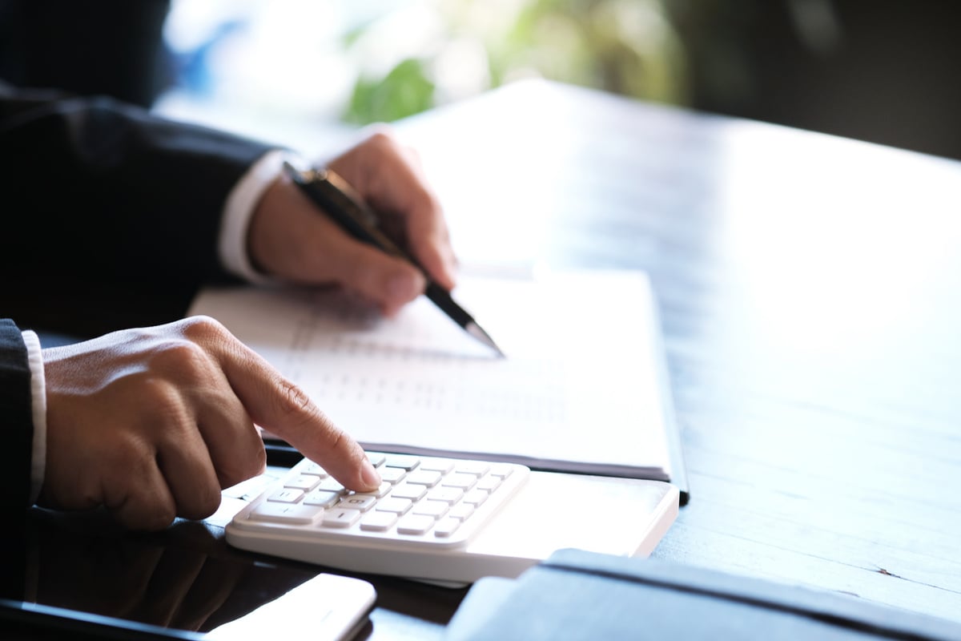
In camera coordinates, the black pen has a depth of 24.5 inches.
